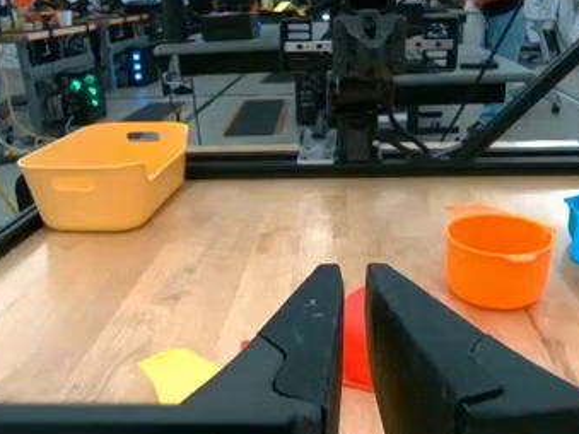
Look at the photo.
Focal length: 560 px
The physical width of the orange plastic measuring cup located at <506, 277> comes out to 7.6 cm.
